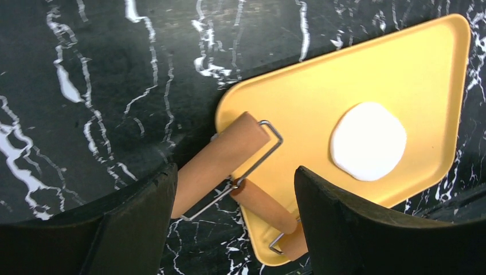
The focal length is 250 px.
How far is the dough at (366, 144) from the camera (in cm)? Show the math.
Real span ≈ 8.7 cm
Edge pixels: (344, 170), (392, 115)
Span in pixels = √((392 - 344)² + (170 - 115)²) = 73 px
Distance = focal length · real span / span in pixels = 250 · 8.7 / 73 = 29.8 cm
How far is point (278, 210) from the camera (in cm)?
24.3
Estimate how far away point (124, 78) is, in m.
0.188
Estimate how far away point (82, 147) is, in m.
0.193
